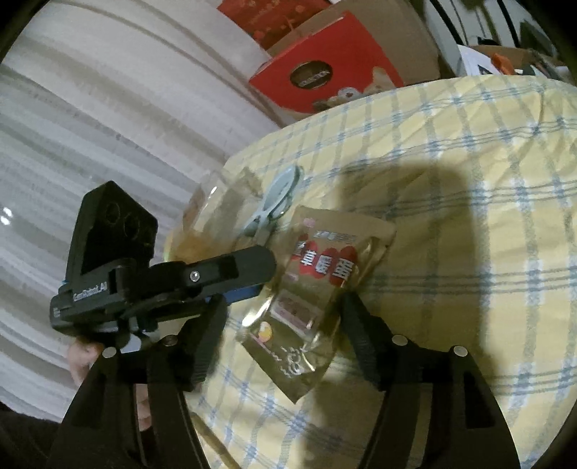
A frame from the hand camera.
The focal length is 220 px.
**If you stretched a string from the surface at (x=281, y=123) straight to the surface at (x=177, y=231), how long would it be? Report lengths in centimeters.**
~43.5 cm

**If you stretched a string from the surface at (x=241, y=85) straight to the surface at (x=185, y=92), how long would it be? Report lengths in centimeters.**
~15.8 cm

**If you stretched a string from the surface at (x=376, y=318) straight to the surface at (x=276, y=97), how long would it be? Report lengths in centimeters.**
~58.6 cm

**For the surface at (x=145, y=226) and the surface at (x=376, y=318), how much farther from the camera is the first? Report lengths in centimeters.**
~8.4 cm

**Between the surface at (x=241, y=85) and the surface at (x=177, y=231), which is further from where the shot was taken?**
the surface at (x=241, y=85)

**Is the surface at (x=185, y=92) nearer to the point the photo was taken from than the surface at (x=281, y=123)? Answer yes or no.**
yes

